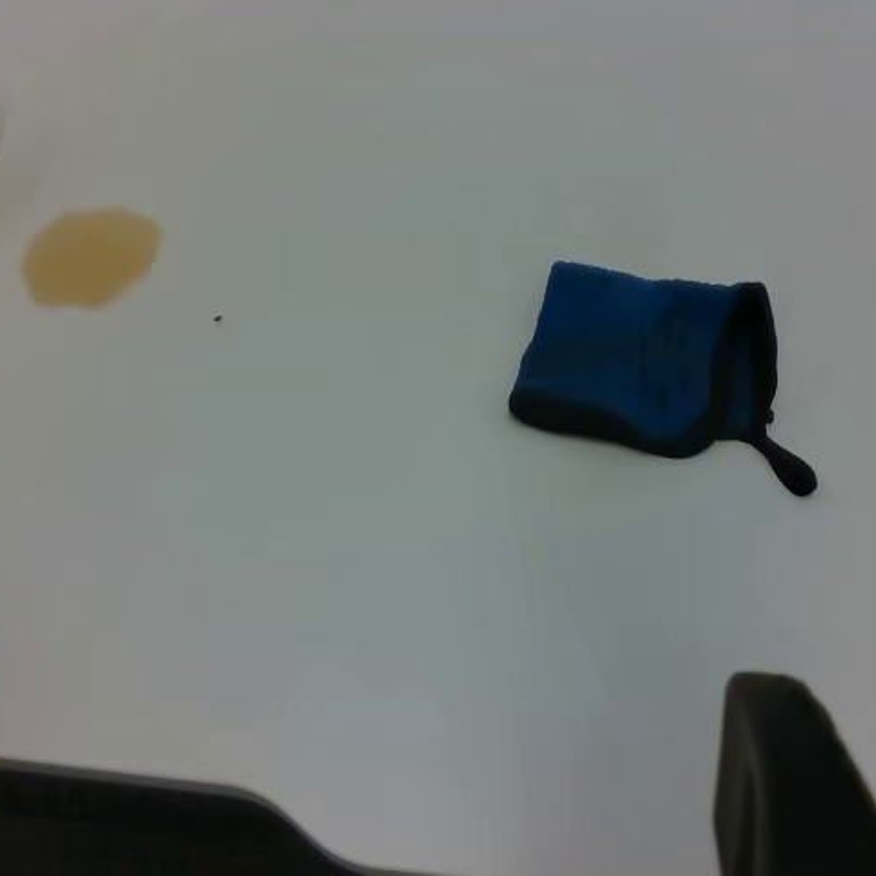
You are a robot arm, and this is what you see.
the tea stain at (84, 260) est. width = 7.0 centimeters
the tea stain at (84, 260) observed depth = 62.2 centimeters
camera-to-blue rag at (656, 365) distance = 57.2 centimeters
